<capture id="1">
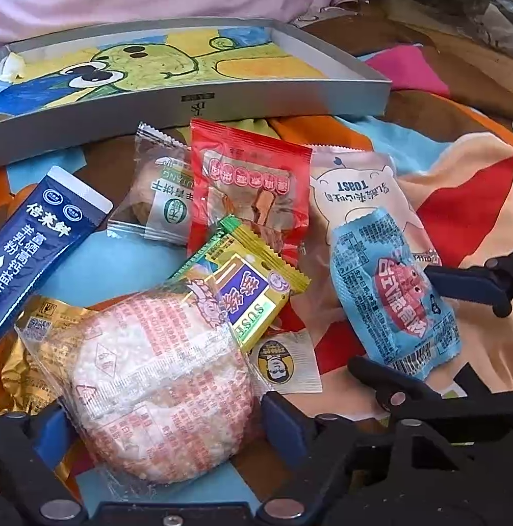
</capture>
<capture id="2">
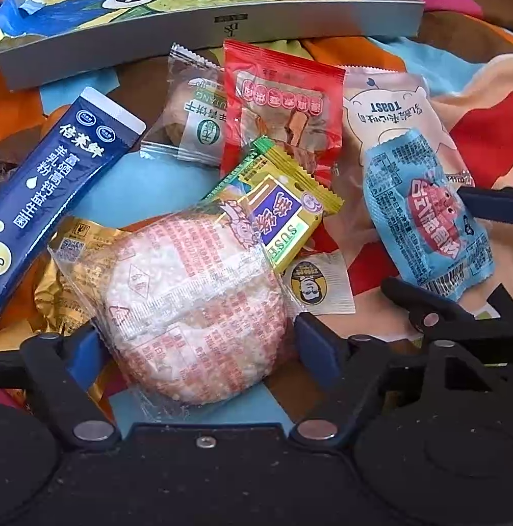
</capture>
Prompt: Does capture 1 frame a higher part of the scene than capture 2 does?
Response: Yes.

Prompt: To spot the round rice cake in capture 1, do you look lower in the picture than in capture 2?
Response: Yes.

